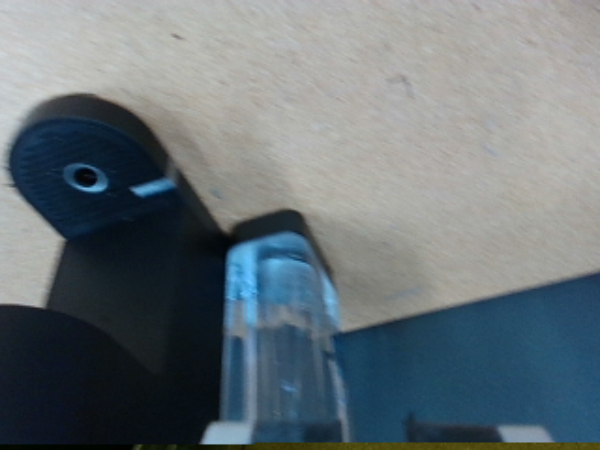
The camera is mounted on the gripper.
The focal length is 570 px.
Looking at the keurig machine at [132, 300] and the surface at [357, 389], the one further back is the surface at [357, 389].
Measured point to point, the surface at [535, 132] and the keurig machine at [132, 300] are 35.6 centimetres apart.
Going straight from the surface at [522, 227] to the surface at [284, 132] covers 26.5 centimetres.
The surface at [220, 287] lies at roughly 50.3 centimetres from the camera.
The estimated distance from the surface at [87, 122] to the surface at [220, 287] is 17.5 centimetres.
